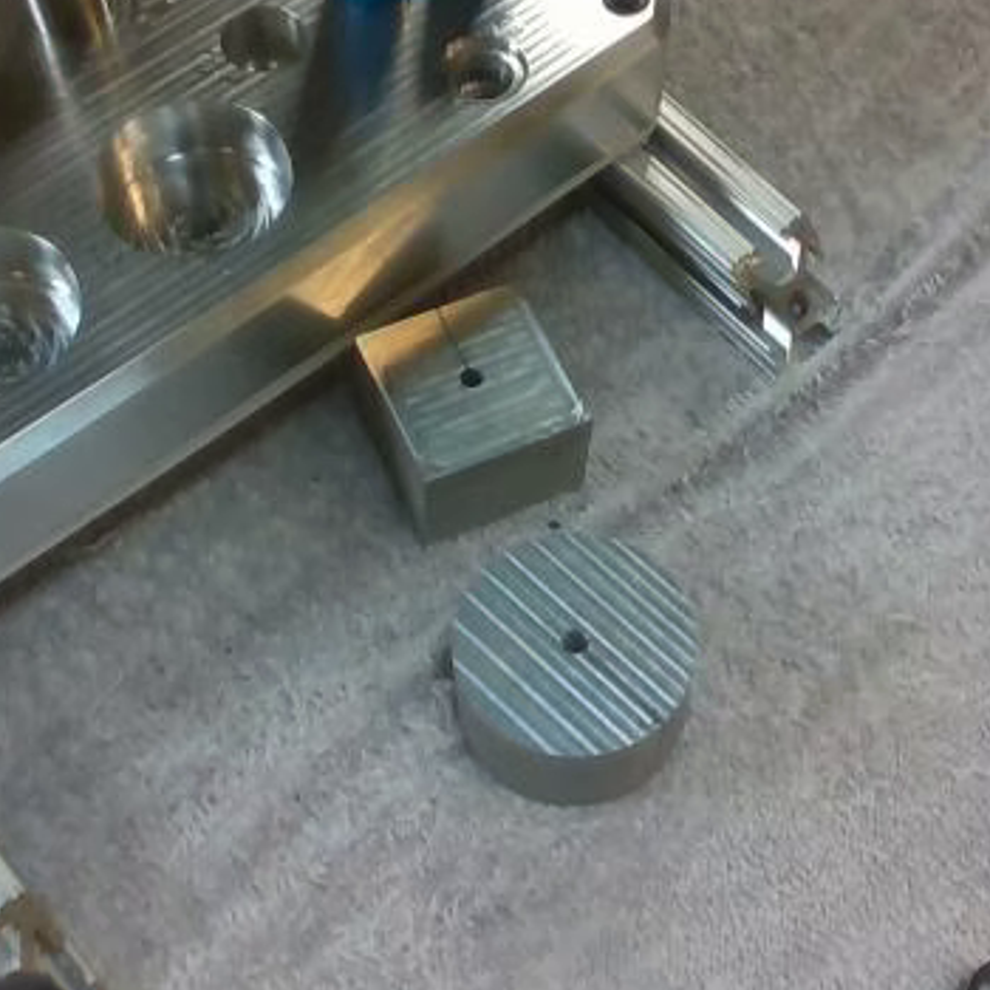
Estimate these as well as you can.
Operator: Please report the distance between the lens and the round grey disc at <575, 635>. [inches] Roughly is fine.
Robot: ~13 inches.
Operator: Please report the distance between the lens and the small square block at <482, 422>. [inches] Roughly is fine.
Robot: ~14 inches.
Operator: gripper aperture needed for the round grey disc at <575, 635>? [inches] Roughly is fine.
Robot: ~2 inches.
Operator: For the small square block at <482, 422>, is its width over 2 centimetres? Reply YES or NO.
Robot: YES.
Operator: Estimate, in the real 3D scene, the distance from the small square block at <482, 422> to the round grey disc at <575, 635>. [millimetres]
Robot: ~52 millimetres.
